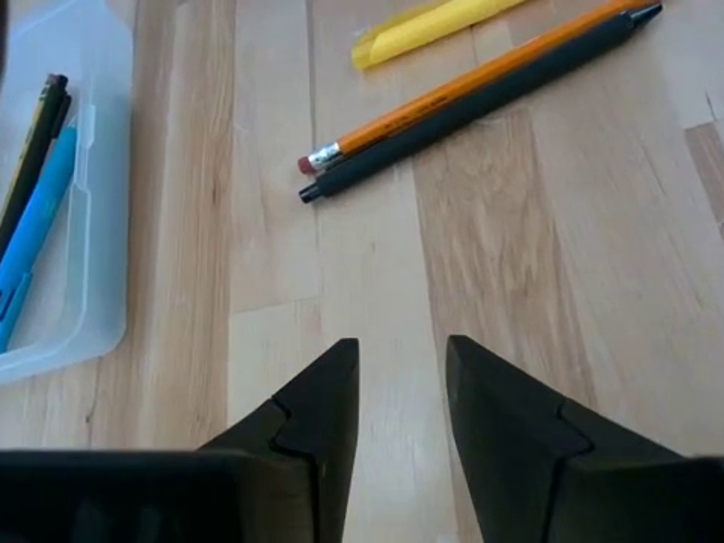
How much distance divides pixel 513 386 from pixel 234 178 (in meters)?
0.185

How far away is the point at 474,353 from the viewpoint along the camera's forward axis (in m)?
0.095

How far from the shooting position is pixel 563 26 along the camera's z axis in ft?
0.599

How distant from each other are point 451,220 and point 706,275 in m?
0.080

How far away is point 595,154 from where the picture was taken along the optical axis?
0.166 meters

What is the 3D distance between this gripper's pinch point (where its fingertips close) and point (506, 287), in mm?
69

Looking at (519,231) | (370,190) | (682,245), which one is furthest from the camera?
(370,190)

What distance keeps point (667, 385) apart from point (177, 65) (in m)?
0.280

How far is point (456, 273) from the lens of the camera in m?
0.173

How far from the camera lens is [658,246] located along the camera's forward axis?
0.150m

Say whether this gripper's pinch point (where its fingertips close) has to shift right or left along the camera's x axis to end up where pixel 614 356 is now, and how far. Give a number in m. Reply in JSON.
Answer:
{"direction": "right", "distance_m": 0.066}

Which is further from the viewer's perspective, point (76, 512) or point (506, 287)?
point (506, 287)

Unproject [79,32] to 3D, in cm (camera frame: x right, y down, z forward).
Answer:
(-16.8, -14.2, 28.8)

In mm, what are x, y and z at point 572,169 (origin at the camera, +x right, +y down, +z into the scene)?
(72, -35, 168)

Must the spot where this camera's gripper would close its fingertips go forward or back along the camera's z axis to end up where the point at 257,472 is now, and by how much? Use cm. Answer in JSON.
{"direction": "back", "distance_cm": 7.2}

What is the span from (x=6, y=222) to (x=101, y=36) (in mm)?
116

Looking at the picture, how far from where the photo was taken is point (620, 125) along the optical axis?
166 mm

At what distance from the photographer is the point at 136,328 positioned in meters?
0.227

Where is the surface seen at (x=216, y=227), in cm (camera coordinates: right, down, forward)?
(-6.7, -2.1, 22.6)

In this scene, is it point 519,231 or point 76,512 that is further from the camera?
point 519,231

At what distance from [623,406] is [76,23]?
1.101ft

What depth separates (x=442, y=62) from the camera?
0.203 meters

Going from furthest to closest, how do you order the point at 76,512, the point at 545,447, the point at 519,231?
the point at 519,231 > the point at 545,447 > the point at 76,512

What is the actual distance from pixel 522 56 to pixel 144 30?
238 millimetres

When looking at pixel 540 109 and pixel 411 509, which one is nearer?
pixel 411 509

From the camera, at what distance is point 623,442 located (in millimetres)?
61

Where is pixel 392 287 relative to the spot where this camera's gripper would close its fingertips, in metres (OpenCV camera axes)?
(0.002, -0.014, 0.072)
